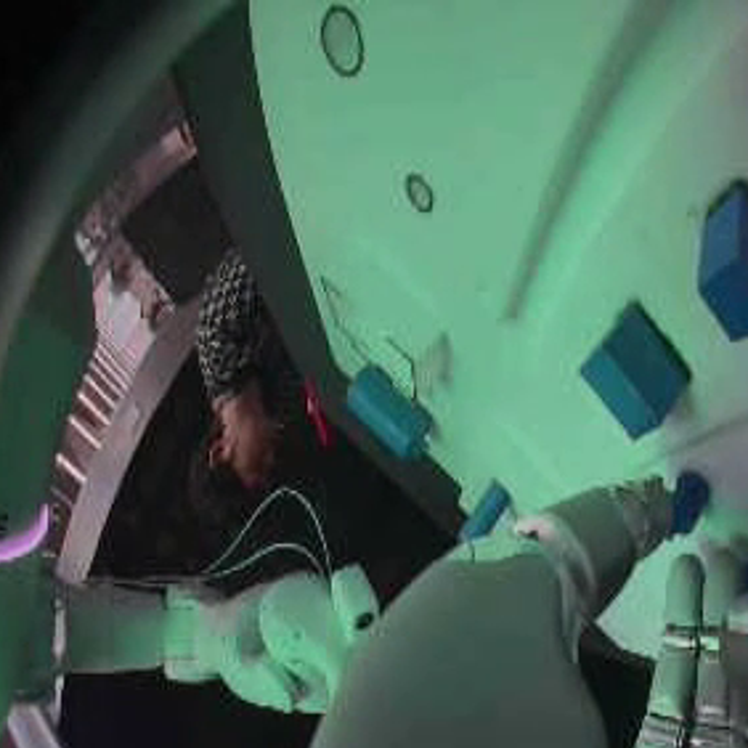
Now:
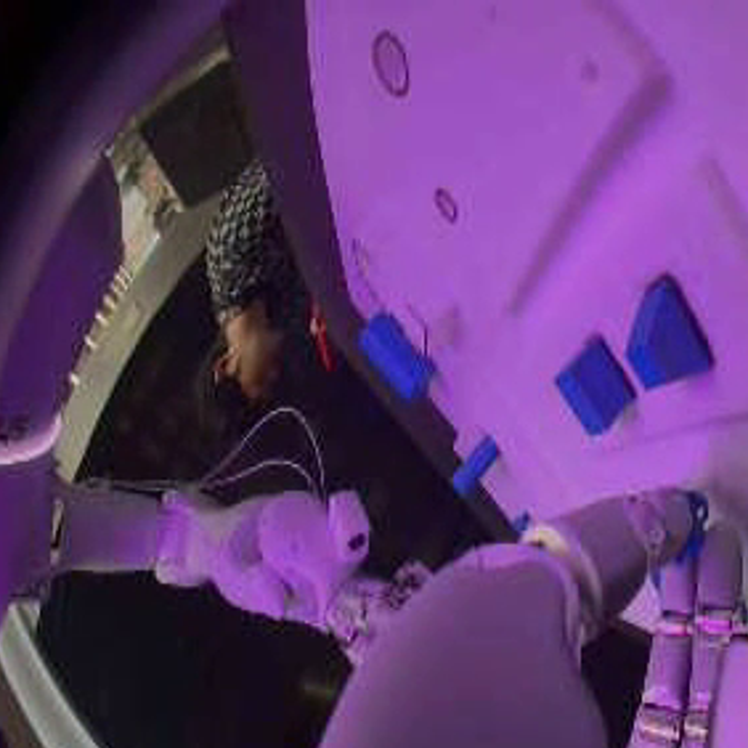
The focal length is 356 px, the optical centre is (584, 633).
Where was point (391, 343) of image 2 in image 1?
[380, 399]
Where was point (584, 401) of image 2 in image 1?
[625, 389]
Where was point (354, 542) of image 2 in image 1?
[360, 622]
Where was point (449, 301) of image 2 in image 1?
[436, 325]
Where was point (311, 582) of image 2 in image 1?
[319, 670]
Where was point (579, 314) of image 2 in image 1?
[603, 286]
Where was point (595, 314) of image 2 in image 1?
[628, 276]
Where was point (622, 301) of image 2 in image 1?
[670, 241]
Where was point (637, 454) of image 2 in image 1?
[687, 464]
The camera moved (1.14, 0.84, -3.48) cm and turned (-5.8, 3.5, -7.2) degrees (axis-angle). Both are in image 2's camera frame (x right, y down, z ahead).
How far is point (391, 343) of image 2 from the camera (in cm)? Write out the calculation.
In image 1: (380, 399)
Lens distortion: too large to triangulate
Depth ~ 21.1 cm
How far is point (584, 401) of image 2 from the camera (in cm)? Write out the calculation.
In image 1: (625, 389)
Lens distortion: too large to triangulate
Depth ~ 10.6 cm
